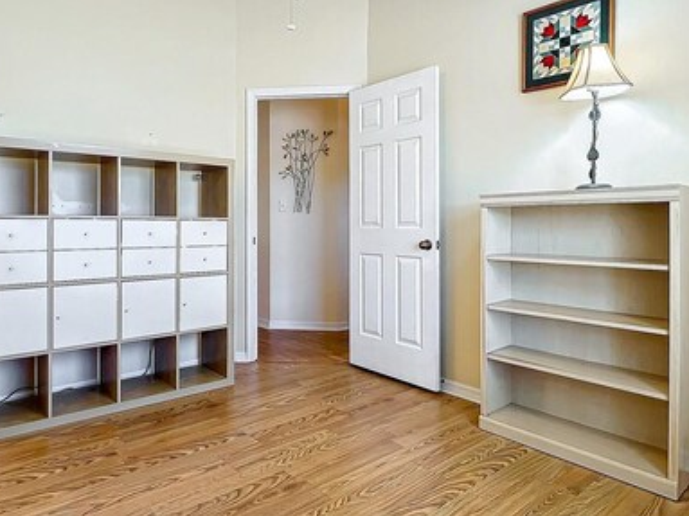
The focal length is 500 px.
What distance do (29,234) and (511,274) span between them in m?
2.46

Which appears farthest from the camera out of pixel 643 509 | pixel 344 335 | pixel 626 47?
pixel 344 335

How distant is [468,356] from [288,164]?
8.95 feet

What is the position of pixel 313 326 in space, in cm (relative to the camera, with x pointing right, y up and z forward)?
(-33, -66, 498)

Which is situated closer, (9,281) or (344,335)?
(9,281)

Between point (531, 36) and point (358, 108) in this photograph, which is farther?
point (358, 108)

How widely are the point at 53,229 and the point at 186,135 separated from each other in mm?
1236

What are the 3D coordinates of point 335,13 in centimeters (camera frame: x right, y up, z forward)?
(-8, 172, 344)

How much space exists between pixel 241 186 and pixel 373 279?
115 centimetres

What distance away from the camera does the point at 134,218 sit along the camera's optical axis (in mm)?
2588

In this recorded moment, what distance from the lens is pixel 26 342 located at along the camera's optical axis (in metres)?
2.25

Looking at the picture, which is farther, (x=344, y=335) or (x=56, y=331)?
(x=344, y=335)

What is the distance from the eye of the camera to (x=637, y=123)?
2.44 metres

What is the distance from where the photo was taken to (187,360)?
3.26 m

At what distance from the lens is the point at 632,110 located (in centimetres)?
246

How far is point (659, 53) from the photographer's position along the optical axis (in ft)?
7.83

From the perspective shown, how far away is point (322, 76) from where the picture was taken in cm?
348

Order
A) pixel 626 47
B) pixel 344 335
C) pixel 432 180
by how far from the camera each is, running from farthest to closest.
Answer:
pixel 344 335, pixel 432 180, pixel 626 47

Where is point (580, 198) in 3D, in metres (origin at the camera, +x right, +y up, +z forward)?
(0.98, 0.26, 2.24)

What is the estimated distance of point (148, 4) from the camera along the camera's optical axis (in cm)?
302

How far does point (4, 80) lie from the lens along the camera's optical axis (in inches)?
96.6

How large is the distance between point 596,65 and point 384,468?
1.95 metres

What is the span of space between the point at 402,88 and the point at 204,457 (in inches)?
91.9
